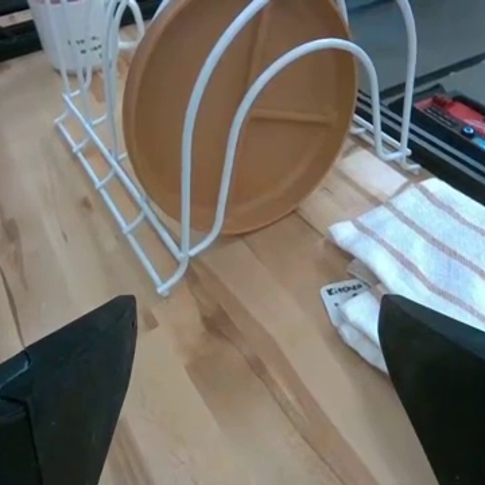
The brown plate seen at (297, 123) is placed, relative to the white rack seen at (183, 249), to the right in this shot.
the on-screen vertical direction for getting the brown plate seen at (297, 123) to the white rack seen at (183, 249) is down
